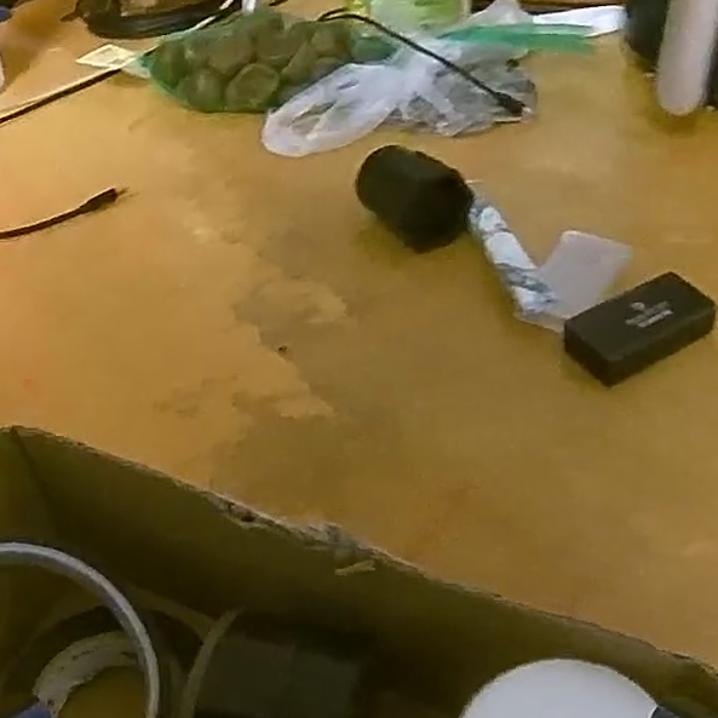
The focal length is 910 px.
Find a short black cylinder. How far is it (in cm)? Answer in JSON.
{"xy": [412, 199], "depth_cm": 41.1}
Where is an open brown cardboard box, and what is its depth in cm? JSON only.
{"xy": [149, 493], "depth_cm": 26.0}
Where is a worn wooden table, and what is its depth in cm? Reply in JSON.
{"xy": [609, 469], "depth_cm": 34.0}
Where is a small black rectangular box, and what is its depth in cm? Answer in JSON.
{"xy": [639, 326], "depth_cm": 36.7}
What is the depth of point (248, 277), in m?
0.435
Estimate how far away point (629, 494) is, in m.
0.331
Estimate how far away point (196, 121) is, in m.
0.555
